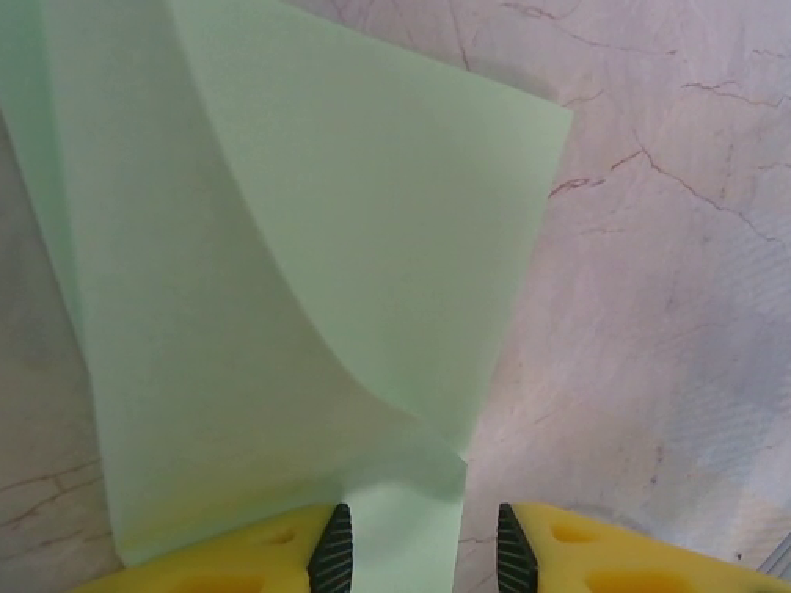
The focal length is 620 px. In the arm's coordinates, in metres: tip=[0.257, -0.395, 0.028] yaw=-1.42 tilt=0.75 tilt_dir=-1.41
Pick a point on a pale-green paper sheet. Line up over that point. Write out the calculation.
Pale-green paper sheet: at (287, 204)
Where the gripper would land: (381, 501)
Offset right in the image ≈ -0.012 m
Offset up in the image ≈ 0.051 m
Image right, in the arm's axes = (cos(yaw), sin(yaw)) = (cos(-1.42), sin(-1.42)) = (0.150, -0.989)
Image up, in the arm's axes = (-sin(yaw), cos(yaw)) = (0.989, 0.150)
Move = offset right * image right + offset up * image up = -0.012 * (0.150, -0.989) + 0.051 * (0.989, 0.150) = (0.049, 0.020) m
Goal = tip + move = (0.257, -0.395) + (0.049, 0.020) = (0.306, -0.375) m
Length of the move = sqrt(0.049^2 + 0.020^2) = 0.053 m
Already lined up (within 0.02 m)? 0.053 >= 0.02, so no
